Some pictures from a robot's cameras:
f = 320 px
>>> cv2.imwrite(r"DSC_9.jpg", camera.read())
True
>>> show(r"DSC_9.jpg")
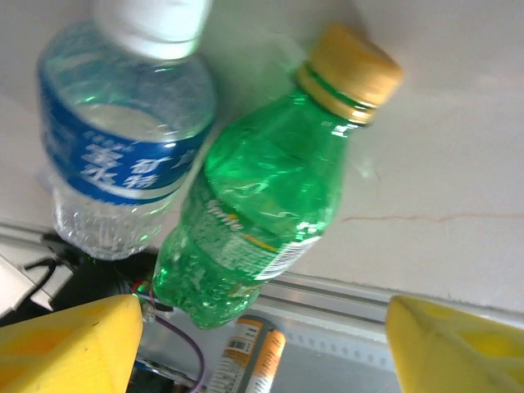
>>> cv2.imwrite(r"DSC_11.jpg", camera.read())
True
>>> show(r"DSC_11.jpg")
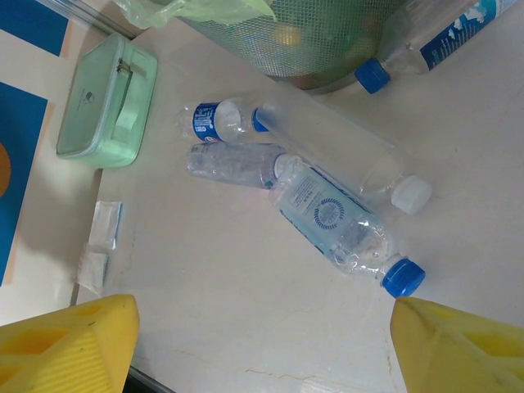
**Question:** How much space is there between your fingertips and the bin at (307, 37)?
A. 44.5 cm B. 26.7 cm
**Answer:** B

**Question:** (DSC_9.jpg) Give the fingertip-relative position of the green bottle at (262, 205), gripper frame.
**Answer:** left: 0.1 cm; up: 1.8 cm; forward: 3.3 cm

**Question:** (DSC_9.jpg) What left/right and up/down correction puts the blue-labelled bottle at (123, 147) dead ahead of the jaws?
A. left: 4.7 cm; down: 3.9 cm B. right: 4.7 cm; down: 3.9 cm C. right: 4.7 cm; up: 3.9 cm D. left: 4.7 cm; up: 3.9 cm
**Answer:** D

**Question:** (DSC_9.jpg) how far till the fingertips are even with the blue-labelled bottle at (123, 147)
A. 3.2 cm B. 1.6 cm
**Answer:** A

